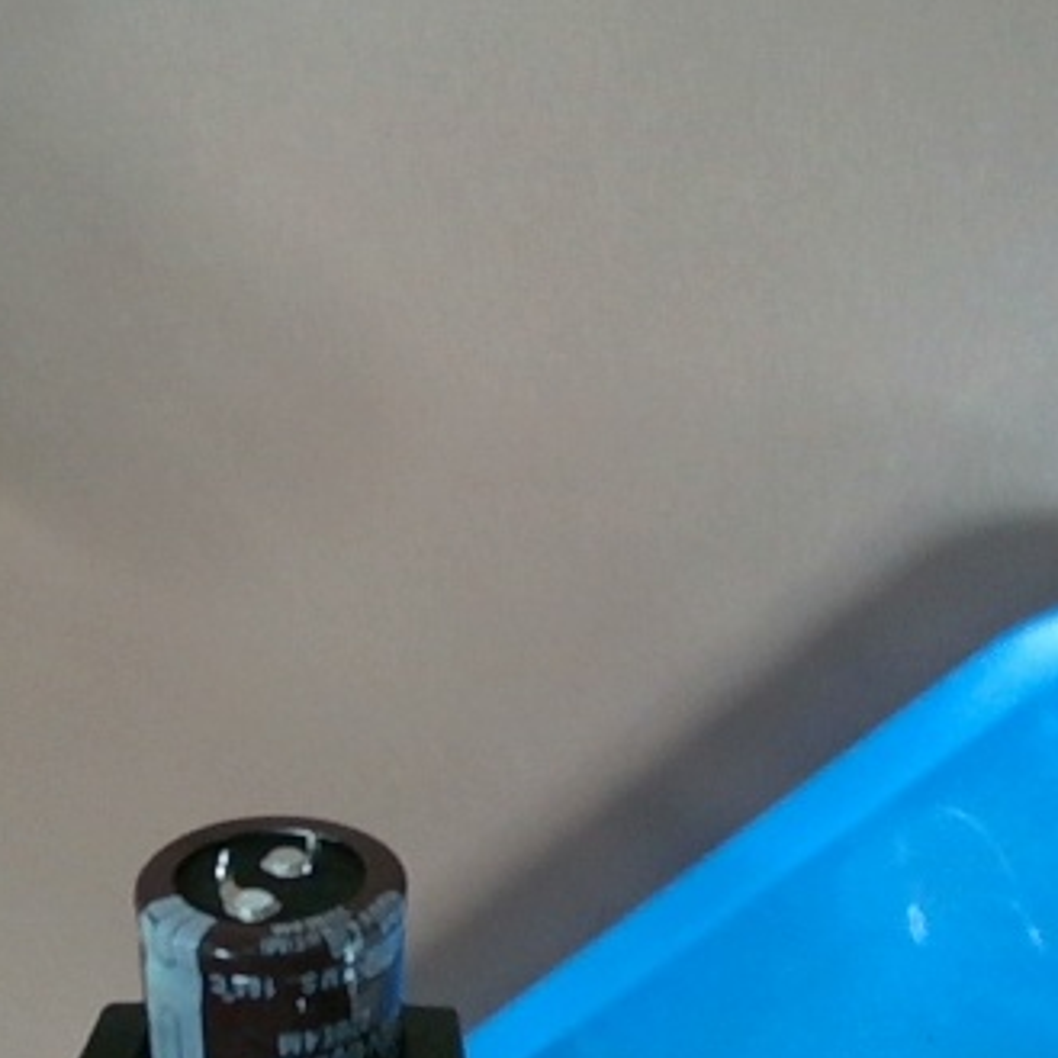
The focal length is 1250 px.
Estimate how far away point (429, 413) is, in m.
0.276
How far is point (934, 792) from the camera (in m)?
0.284
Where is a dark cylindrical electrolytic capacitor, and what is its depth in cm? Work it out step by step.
Position in the image: (268, 918)
Endpoints: (152, 1053), (397, 1053)
Size in pixels = 397 − 152 = 245 px
True size ≈ 2.7 cm
Distance from the camera = focal length × true size ÷ size in pixels = 1250 × 2.7 ÷ 245 = 13.8 cm
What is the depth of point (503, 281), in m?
0.263
